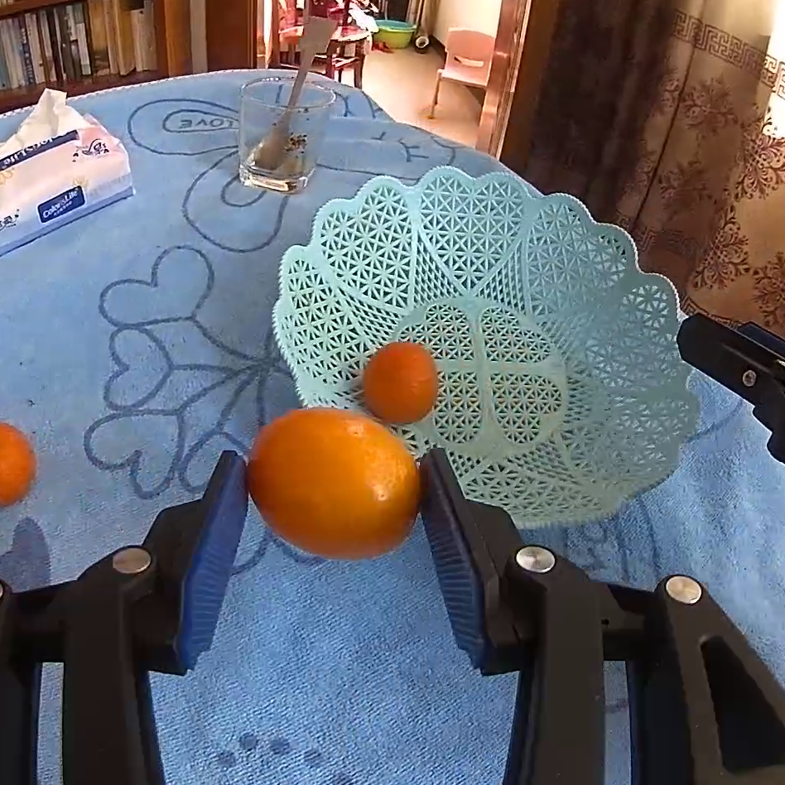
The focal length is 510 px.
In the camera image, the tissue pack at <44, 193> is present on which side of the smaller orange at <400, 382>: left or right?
left
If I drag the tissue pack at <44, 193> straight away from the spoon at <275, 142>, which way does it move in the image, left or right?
left
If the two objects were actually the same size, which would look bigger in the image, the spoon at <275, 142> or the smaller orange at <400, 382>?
the smaller orange
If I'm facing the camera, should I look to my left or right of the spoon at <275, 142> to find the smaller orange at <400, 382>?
left
